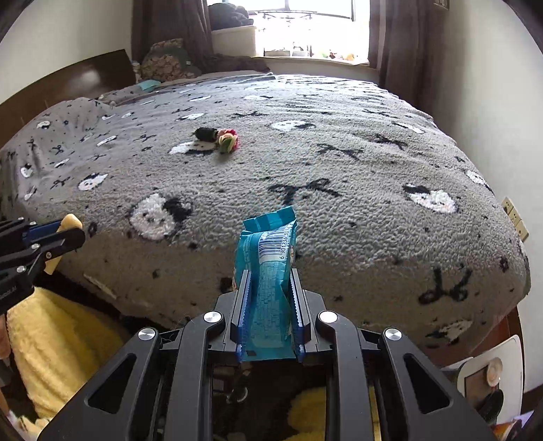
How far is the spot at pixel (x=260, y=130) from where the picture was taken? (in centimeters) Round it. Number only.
41
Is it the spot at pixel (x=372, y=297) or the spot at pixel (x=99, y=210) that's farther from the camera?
spot at pixel (x=99, y=210)
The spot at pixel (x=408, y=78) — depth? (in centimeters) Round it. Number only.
111
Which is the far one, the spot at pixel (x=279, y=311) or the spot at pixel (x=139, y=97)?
spot at pixel (x=139, y=97)
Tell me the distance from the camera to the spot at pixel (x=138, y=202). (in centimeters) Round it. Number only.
26
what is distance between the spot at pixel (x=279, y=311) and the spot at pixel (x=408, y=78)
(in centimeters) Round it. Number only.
181
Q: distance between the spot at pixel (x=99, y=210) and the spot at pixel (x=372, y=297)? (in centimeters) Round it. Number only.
39
